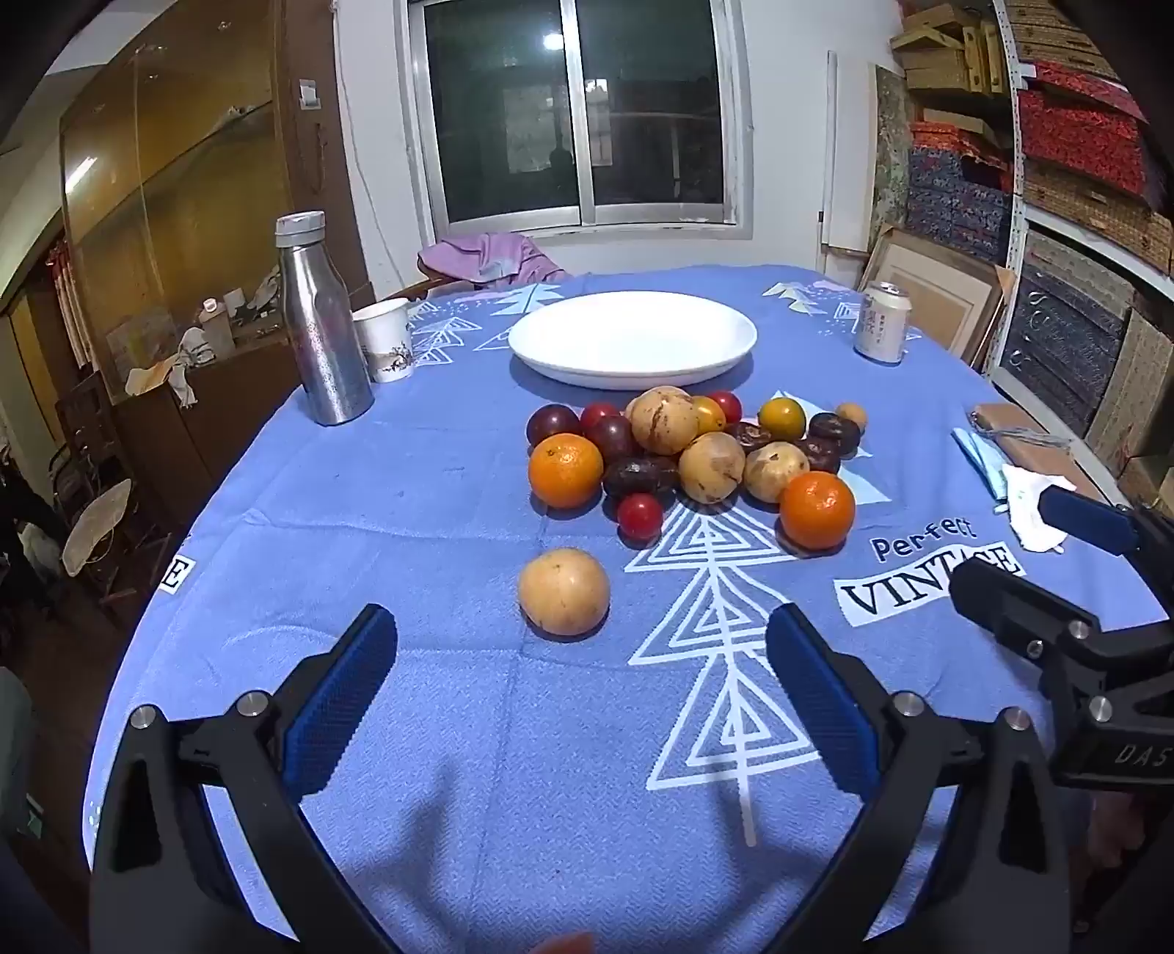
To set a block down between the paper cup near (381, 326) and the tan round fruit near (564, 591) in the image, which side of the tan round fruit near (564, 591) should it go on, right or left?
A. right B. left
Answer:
B
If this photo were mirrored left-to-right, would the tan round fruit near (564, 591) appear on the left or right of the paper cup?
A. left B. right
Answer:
A
